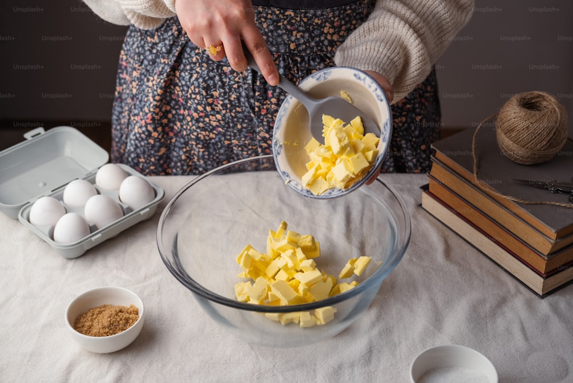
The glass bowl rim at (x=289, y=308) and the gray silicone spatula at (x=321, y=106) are 9.1 inches apart.
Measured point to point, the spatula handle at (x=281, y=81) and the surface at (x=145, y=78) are 14.2 inches apart.
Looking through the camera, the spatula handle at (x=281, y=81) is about 38.0 inches away.
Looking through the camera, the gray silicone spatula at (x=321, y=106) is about 38.0 inches away.
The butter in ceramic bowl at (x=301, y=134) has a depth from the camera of 39.7 inches.
